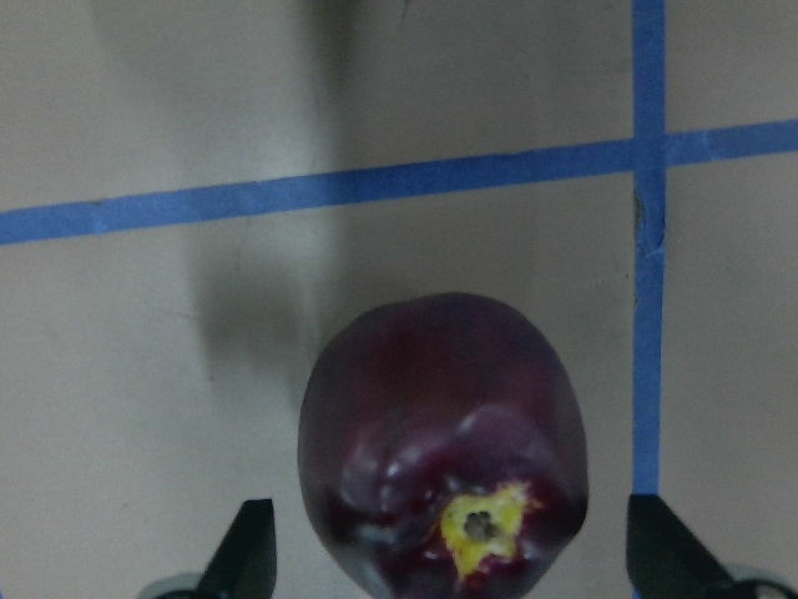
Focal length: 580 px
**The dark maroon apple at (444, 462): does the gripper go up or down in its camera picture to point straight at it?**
up

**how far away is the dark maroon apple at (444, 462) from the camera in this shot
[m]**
0.128 m

